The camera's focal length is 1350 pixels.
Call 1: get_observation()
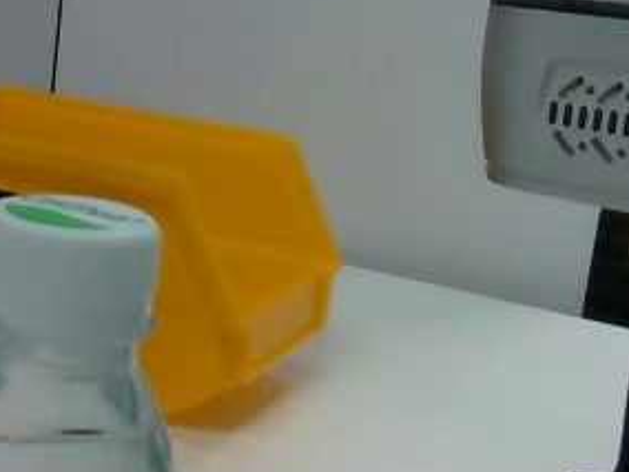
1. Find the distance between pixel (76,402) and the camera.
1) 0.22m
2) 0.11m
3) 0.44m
1)
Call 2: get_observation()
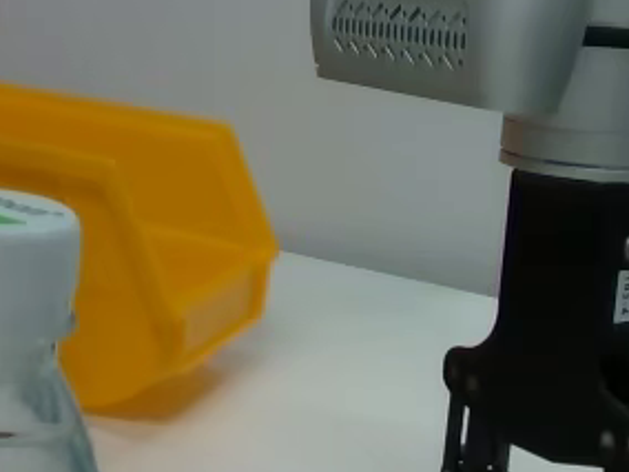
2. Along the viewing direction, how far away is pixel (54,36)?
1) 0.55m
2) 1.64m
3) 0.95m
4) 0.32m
3)
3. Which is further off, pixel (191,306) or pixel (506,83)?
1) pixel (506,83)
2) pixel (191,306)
2)
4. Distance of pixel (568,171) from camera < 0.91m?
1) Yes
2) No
1)
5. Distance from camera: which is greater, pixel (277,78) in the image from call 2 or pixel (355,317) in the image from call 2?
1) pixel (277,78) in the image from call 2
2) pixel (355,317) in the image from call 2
1)
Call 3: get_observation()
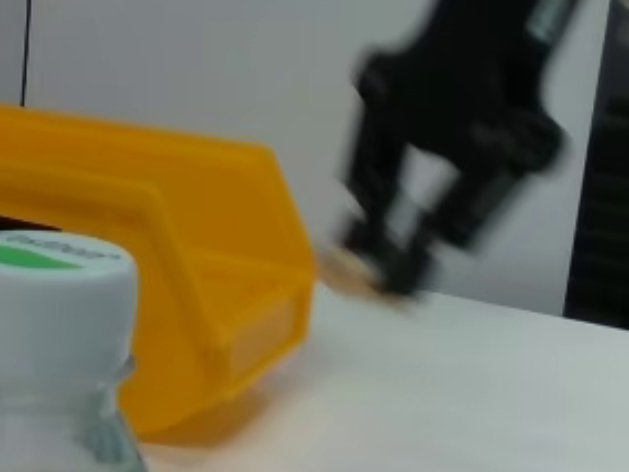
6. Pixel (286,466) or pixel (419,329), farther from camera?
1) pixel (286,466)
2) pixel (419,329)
2)
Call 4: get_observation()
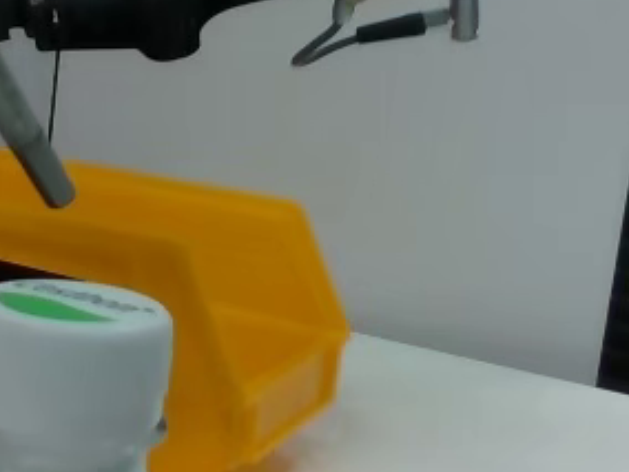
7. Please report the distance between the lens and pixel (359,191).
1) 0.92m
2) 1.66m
1)
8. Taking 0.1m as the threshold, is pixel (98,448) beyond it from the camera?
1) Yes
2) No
1)
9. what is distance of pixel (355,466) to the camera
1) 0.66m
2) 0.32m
1)
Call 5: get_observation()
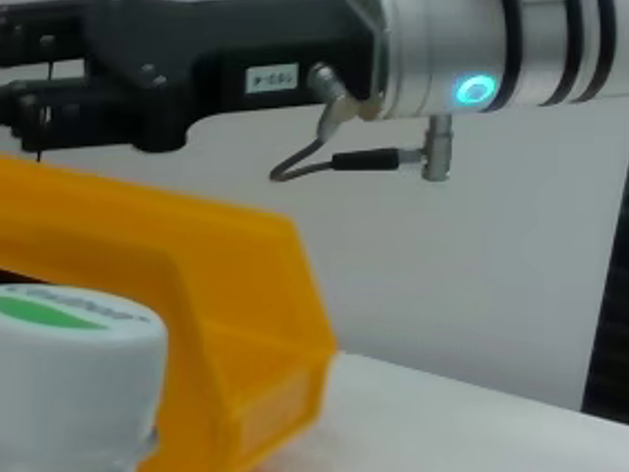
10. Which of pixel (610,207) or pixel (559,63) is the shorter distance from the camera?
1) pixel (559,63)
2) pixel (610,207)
1)
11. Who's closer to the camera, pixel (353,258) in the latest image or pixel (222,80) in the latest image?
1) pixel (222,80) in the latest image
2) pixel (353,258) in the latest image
1)
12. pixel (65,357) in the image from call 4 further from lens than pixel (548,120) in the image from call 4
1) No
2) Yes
1)
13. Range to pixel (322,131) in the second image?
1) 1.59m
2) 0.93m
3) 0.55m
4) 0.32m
2)
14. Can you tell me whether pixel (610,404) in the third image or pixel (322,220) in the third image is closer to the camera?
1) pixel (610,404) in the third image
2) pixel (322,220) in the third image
1)
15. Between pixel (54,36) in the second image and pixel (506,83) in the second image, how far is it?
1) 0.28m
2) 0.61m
2)
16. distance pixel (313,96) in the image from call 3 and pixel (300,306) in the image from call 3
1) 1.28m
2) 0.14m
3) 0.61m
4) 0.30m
4)
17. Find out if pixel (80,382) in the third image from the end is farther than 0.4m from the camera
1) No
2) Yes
1)
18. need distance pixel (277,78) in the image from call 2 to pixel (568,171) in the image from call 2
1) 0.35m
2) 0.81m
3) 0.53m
3)
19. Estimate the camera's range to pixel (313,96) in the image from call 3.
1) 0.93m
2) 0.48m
1)
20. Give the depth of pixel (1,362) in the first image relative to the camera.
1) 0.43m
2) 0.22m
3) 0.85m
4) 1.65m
2)
